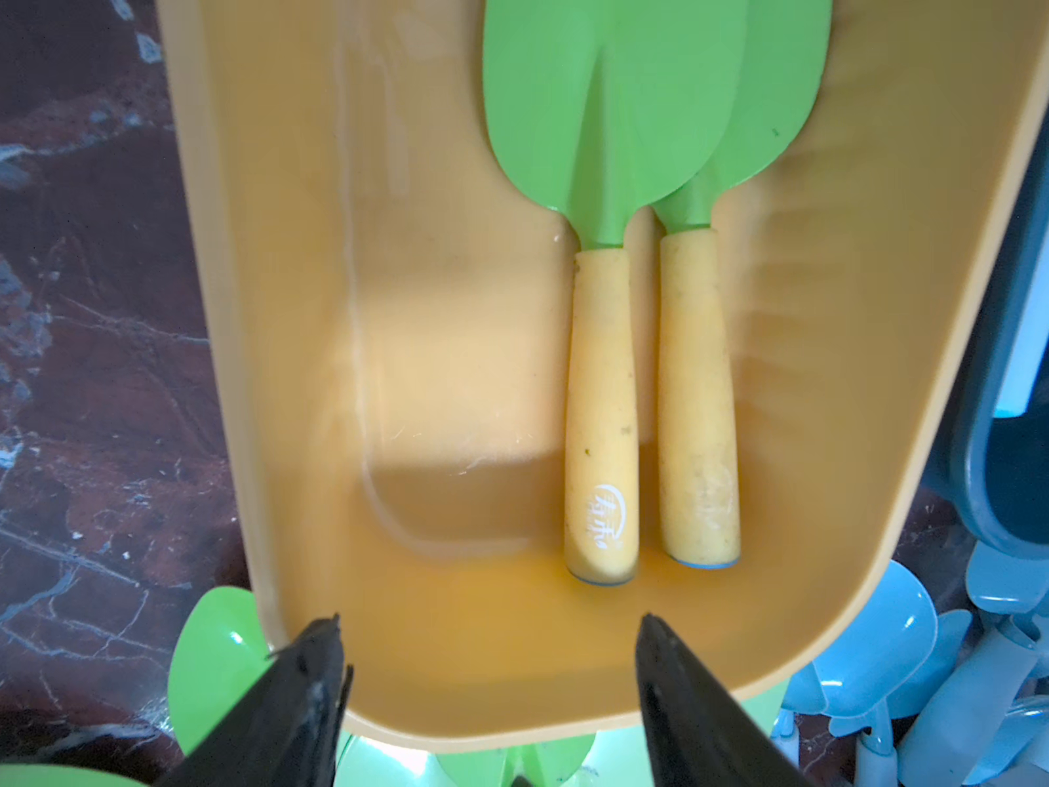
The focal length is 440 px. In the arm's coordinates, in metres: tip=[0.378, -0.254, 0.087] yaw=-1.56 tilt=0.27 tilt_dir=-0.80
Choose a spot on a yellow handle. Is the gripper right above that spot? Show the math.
Yellow handle: at (600, 452)
Spot straight below the gripper: (448, 482)
Error right in the image: about 0.044 m
Error up in the image: about 0.020 m
Image right, in the arm's axes = (cos(yaw), sin(yaw)) = (cos(-1.56), sin(-1.56)) = (0.011, -1.000)
Image up, in the arm's axes = (-sin(yaw), cos(yaw)) = (1.000, 0.011)
Move = error right * image right + error up * image up = 0.044 * (0.011, -1.000) + 0.020 * (1.000, 0.011) = (0.020, -0.044) m
New position = tip + move = (0.378, -0.254) + (0.020, -0.044) = (0.398, -0.298) m
Length of the move = sqrt(0.020^2 + (-0.044)^2) = 0.048 m
Lined up (within 0.02 m)? 0.048 >= 0.02, so no
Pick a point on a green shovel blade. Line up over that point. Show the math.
Green shovel blade: at (609, 77)
Spot straight below the gripper: (448, 482)
Error right in the image: about 0.045 m
Error up in the image: about 0.119 m
Image right, in the arm's axes = (cos(yaw), sin(yaw)) = (cos(-1.56), sin(-1.56)) = (0.011, -1.000)
Image up, in the arm's axes = (-sin(yaw), cos(yaw)) = (1.000, 0.011)
Move = error right * image right + error up * image up = 0.045 * (0.011, -1.000) + 0.119 * (1.000, 0.011) = (0.119, -0.044) m
New position = tip + move = (0.378, -0.254) + (0.119, -0.044) = (0.497, -0.298) m
Length of the move = sqrt(0.119^2 + (-0.044)^2) = 0.127 m
Lined up already (within 0.02 m)? 0.127 >= 0.02, so no
